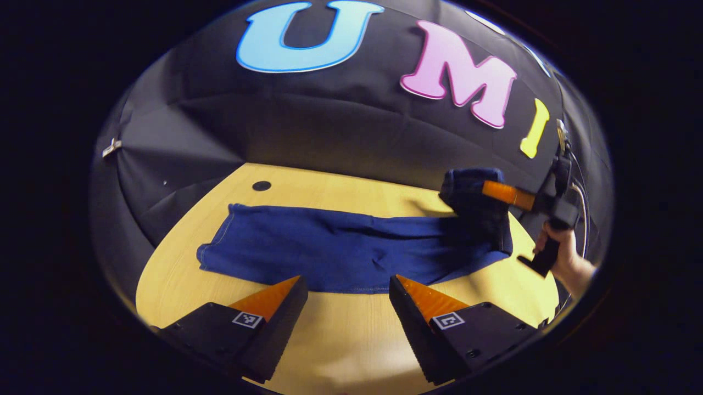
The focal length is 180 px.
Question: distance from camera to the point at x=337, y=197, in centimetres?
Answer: 46.1 cm

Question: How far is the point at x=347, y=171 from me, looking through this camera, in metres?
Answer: 0.530 m

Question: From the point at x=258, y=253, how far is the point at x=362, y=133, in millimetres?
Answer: 382 mm

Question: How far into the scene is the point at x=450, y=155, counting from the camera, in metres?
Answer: 0.437 m

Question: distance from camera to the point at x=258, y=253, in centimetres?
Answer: 27.4 cm

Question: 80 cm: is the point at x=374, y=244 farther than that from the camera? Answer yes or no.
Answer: no

